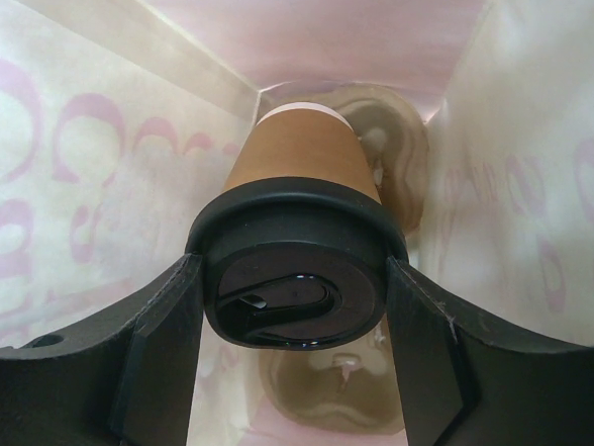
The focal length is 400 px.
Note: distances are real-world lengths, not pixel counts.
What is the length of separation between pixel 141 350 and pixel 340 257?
0.218 ft

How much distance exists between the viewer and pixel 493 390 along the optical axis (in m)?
0.06

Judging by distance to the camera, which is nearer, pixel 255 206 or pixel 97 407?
pixel 97 407

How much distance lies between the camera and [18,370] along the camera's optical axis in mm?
48

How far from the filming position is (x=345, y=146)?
0.586 ft

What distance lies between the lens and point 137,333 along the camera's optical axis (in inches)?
3.24

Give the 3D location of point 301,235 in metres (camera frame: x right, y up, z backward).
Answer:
(0.001, -0.004, -0.126)

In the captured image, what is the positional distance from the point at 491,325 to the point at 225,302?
9.1cm

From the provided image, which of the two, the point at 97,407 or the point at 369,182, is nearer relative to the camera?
the point at 97,407

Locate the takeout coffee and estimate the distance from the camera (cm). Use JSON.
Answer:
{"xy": [303, 166], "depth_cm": 14.9}

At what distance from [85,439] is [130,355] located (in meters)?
0.02

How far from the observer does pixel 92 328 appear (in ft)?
0.27

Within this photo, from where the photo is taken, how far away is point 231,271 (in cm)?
13.5

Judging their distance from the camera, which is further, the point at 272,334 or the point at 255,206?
the point at 272,334

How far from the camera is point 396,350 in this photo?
4.99 inches

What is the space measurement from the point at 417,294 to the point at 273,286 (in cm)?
5.5

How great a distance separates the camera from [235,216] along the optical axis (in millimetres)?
135

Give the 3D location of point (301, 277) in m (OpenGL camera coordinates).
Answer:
(0.002, -0.019, -0.138)
